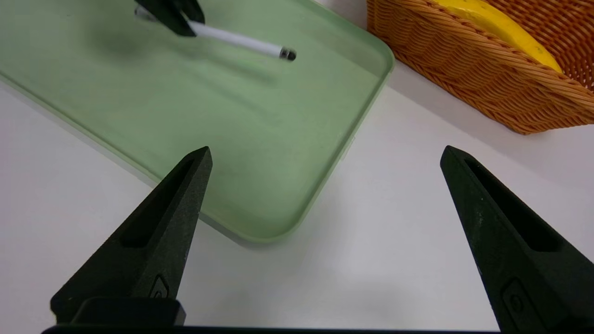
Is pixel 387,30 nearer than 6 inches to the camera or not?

no

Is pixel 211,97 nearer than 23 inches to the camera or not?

yes

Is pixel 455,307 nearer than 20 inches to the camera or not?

yes

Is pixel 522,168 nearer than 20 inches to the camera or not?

yes

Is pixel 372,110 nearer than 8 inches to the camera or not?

no

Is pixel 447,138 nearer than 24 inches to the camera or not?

yes

